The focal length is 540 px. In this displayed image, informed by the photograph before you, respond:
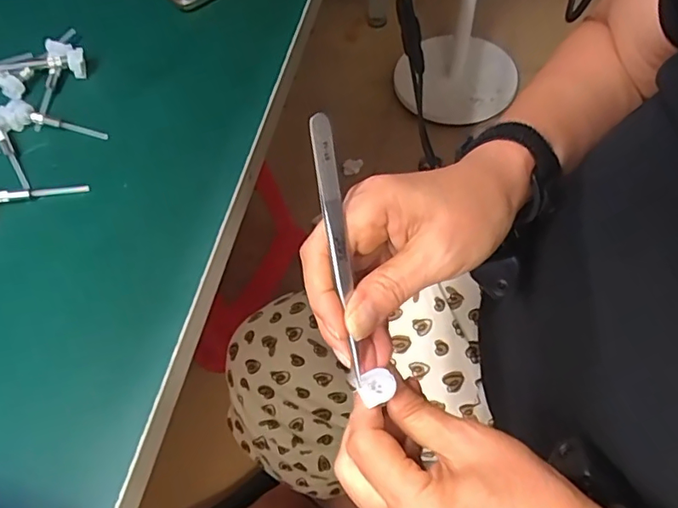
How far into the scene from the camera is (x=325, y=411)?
0.520 meters

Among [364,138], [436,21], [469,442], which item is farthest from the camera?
[436,21]

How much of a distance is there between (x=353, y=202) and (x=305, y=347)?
11.28 inches

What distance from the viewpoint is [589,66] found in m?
0.356

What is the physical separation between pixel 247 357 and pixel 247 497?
1.368 ft

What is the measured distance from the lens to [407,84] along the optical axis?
123.6 centimetres

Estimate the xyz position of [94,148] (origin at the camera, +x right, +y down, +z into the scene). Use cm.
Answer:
(-15.3, -6.7, 33.7)

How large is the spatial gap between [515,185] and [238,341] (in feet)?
1.169

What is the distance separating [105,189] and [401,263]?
0.612 feet

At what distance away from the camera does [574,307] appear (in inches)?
12.14

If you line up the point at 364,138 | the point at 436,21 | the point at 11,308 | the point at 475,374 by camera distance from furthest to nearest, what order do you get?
1. the point at 436,21
2. the point at 364,138
3. the point at 475,374
4. the point at 11,308

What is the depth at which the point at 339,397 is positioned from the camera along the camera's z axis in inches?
20.70

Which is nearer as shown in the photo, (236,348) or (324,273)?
(324,273)

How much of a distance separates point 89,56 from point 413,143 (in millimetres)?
978

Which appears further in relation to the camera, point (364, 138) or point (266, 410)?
point (364, 138)

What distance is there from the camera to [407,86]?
4.062 ft

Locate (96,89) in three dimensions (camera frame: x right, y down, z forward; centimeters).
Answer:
(-16.4, -11.2, 36.3)

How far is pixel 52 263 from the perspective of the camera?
301 mm

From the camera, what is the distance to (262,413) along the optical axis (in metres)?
0.549

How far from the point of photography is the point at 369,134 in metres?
1.260

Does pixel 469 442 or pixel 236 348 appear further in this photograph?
pixel 236 348

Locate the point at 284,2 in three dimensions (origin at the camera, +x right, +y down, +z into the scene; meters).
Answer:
(-0.040, -0.187, 0.397)

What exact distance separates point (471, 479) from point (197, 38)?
33.1 cm
